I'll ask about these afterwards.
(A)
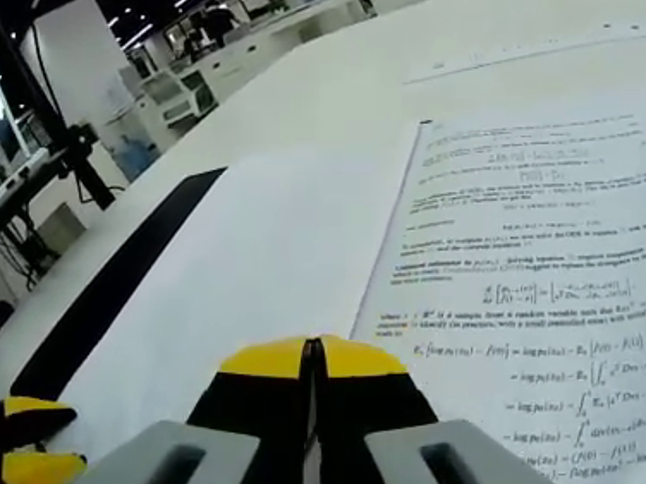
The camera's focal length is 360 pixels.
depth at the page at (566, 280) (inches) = 4
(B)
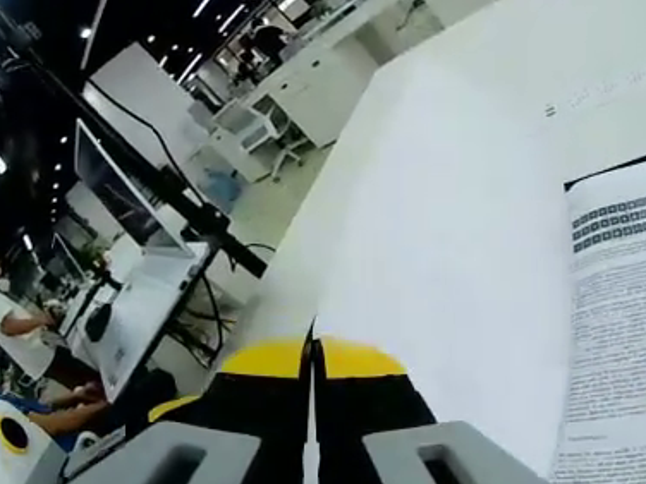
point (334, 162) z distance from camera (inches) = 30
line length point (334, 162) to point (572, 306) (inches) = 24
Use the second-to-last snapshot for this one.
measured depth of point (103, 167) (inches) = 68
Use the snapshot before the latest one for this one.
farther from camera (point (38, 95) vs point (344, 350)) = point (38, 95)
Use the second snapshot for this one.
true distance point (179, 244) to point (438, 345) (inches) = 14
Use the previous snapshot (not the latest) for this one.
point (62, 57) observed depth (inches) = 125
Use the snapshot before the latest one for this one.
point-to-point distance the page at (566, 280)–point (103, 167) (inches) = 83
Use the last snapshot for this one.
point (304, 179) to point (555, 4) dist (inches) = 96
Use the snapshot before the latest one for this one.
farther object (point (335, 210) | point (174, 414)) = point (335, 210)
